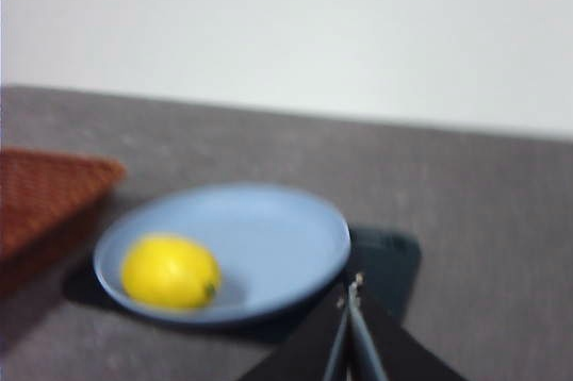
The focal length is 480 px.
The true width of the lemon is 68 mm.
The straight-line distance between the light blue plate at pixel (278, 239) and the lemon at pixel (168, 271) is 128 mm.
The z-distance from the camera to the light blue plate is 435 mm.
